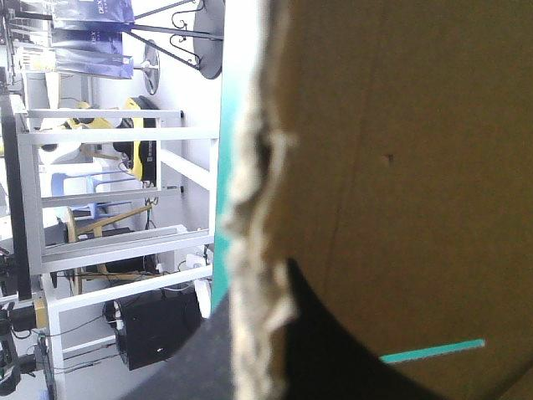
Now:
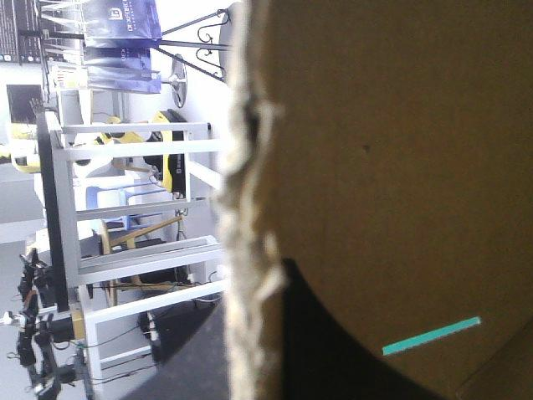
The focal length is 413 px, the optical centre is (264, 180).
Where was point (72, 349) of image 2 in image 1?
[33, 338]
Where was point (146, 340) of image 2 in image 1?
[111, 329]
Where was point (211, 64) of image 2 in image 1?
[185, 51]
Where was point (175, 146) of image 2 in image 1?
[146, 133]
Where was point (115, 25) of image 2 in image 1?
[86, 7]
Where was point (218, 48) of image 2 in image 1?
[193, 34]
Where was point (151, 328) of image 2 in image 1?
[117, 317]
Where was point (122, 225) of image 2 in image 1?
[89, 213]
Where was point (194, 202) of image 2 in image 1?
[165, 191]
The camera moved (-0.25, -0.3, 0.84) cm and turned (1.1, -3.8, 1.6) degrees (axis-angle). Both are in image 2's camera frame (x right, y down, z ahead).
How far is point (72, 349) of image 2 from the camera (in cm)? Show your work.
Match in image 1: (33, 338)
Lens distortion: small
Corrected for the turn = (33, 338) rotated by (-1.1, 3.8, -1.6) degrees = (71, 348)
Shift in x = 71 − 72 = -1 px, too small to triangulate
Estimated depth ≈ 223.1 cm
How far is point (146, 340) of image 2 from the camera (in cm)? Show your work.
Match in image 1: (111, 329)
Lens distortion: small
Corrected for the turn = (111, 329) rotated by (-1.1, 3.8, -1.6) degrees = (145, 338)
Shift in y = 338 − 340 = -2 px, too small to triangulate
Estimated depth ≈ 260.5 cm
